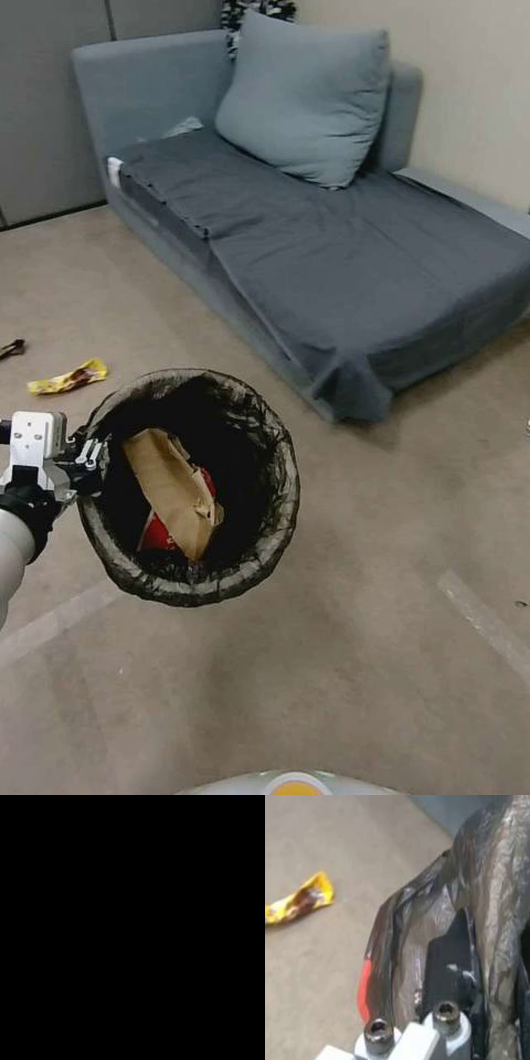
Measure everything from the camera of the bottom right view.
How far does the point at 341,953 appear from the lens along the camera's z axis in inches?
29.63

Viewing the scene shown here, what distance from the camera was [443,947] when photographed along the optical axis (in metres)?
0.120

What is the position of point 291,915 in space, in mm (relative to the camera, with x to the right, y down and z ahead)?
(-234, -20, 797)

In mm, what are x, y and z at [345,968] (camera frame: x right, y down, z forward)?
(-105, 65, 727)

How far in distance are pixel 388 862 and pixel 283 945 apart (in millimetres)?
317

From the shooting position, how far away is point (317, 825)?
3.397ft

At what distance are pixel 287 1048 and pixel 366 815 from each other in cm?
61.0

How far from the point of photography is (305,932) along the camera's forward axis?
79.1 centimetres

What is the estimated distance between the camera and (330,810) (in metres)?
1.084

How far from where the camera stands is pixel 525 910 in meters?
0.112

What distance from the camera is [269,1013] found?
2.213ft

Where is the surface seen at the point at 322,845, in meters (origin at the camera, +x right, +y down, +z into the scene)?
(-0.204, -0.172, 0.981)

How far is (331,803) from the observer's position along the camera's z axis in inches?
43.51

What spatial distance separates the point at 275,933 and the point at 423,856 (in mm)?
402

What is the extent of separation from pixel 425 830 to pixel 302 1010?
0.542 m

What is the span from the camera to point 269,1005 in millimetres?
685
